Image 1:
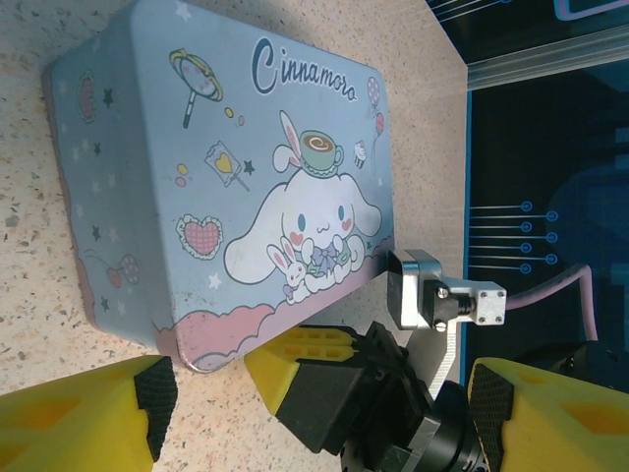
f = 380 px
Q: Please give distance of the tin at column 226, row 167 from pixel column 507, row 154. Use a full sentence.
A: The segment joining the tin at column 226, row 167 and pixel column 507, row 154 has a length of 69.4 cm.
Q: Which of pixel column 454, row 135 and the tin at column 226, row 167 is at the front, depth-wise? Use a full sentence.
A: For pixel column 454, row 135 versus the tin at column 226, row 167, closer to the camera is the tin at column 226, row 167.
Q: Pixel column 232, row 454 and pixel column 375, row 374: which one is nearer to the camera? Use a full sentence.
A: The nearer to the camera, of pixel column 232, row 454 and pixel column 375, row 374, is pixel column 375, row 374.
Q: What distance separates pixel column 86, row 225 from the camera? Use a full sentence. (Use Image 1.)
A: Looking through the camera, pixel column 86, row 225 is about 15.7 cm away.
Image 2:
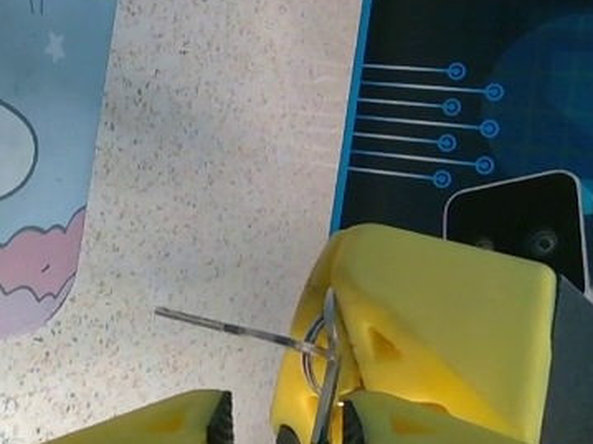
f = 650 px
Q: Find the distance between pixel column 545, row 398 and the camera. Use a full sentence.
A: From the lens, pixel column 545, row 398 is about 9.9 cm away.
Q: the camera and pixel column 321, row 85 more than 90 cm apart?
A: no
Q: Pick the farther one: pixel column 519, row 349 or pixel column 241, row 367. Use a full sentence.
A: Measured from the camera, the farther of pixel column 519, row 349 and pixel column 241, row 367 is pixel column 241, row 367.
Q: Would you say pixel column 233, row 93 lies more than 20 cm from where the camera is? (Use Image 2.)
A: yes
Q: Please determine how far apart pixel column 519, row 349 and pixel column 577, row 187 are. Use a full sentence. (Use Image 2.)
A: The actual distance between pixel column 519, row 349 and pixel column 577, row 187 is close to 9.9 cm.
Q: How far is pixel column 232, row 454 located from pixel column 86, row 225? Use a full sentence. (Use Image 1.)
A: A string stretched from pixel column 232, row 454 to pixel column 86, row 225 would measure 17.4 cm.
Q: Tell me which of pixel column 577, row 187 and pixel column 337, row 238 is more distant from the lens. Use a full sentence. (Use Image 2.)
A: Between pixel column 577, row 187 and pixel column 337, row 238, the greater distance from the camera belongs to pixel column 577, row 187.
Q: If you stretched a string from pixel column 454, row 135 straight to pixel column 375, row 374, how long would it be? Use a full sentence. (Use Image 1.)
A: Going straight from pixel column 454, row 135 to pixel column 375, row 374 covers 51.6 cm.
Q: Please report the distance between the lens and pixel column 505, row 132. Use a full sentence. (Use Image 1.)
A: The depth of pixel column 505, row 132 is 70.8 cm.
